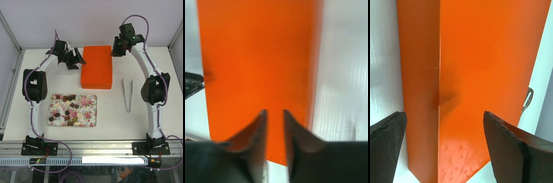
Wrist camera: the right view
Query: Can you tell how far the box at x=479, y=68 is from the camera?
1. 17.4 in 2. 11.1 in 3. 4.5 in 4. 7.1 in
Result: 4
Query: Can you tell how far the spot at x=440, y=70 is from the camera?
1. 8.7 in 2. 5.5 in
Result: 2
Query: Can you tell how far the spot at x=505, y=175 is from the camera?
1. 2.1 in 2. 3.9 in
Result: 2
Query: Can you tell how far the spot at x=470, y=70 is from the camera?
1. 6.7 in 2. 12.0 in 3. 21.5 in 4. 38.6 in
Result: 1
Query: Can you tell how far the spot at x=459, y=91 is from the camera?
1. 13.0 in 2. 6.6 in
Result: 2
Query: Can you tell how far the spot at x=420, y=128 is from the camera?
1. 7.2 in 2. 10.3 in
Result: 1
